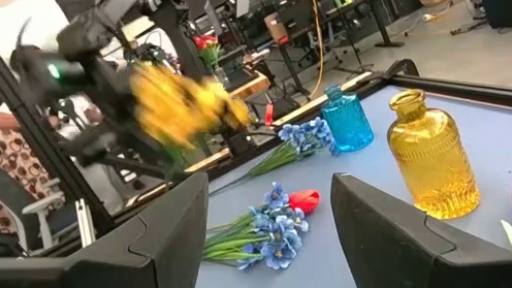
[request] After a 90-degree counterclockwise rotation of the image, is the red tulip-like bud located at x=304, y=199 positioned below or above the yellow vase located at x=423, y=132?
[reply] below
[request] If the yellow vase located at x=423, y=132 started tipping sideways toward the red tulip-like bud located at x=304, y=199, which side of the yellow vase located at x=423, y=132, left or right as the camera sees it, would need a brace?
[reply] left
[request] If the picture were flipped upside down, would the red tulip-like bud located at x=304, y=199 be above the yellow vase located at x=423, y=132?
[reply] yes
